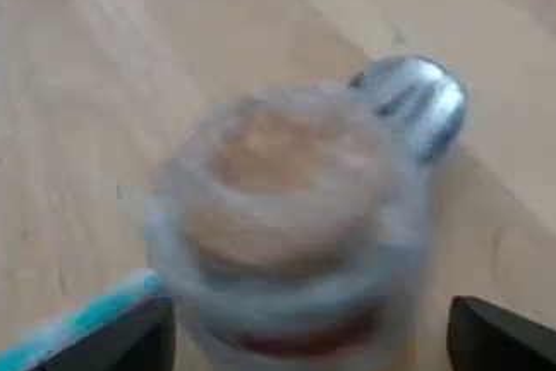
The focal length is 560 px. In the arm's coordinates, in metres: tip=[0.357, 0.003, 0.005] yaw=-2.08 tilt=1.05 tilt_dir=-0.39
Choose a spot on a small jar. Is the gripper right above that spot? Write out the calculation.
Small jar: at (289, 282)
Spot straight below the gripper: (310, 318)
Offset right in the image: about 0.001 m
Offset up in the image: about -0.010 m, after correcting for the viewing angle (in raw pixels, the point is above the landing spot)
Image right, in the arm's axes = (cos(yaw), sin(yaw)) = (cos(-2.08), sin(-2.08)) = (-0.487, -0.873)
Image up, in the arm's axes = (-sin(yaw), cos(yaw)) = (0.873, -0.487)
Move = offset right * image right + offset up * image up = 0.001 * (-0.487, -0.873) + (-0.010) * (0.873, -0.487) = (-0.009, 0.004) m
Target = tip + move = (0.357, 0.003) + (-0.009, 0.004) = (0.348, 0.007) m
Length of the move = sqrt((-0.009)^2 + 0.004^2) = 0.010 m
Lined up (within 0.02 m)? 0.010 < 0.02, so yes
